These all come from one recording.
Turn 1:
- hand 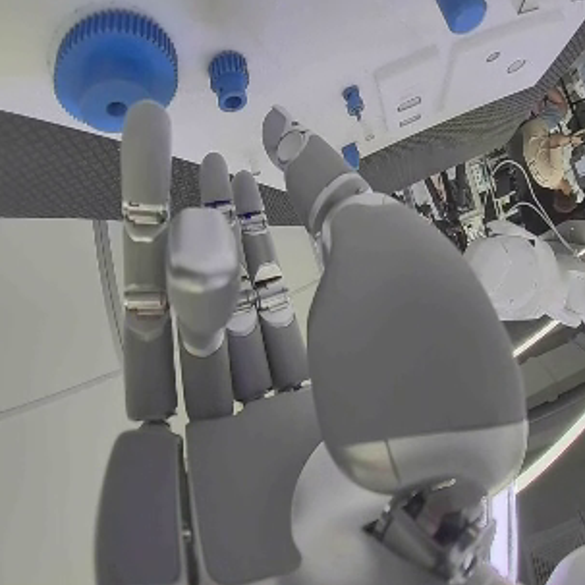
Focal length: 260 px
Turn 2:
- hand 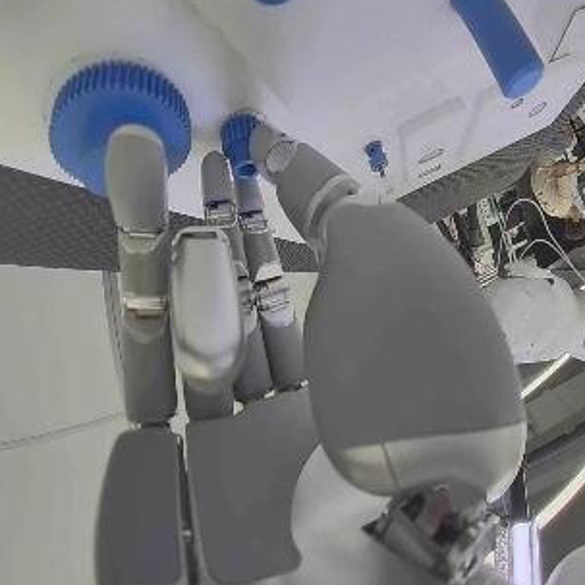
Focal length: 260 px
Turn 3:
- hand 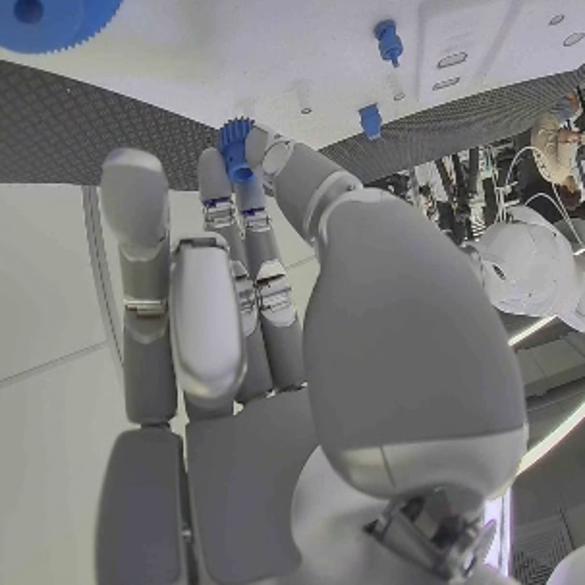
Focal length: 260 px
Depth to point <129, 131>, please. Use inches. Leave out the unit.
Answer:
6.5
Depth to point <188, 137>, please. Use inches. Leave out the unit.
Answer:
8.2
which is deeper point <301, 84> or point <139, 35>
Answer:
point <301, 84>
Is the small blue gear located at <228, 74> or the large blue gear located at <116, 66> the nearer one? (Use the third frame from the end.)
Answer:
large blue gear
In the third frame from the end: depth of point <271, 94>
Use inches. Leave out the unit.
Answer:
6.2
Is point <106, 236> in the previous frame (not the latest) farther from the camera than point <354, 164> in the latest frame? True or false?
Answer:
False
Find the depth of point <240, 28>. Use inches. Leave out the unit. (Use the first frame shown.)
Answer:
3.9
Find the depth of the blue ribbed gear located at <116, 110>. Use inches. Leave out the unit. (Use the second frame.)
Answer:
2.8
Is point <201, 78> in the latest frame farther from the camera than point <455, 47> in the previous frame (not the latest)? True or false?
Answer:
True
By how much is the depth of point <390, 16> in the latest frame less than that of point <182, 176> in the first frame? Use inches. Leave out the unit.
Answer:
5.4
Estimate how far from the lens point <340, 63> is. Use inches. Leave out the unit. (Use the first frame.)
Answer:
5.7
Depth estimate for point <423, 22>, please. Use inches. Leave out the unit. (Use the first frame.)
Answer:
4.5
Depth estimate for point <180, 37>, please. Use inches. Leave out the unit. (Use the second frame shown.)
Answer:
2.6
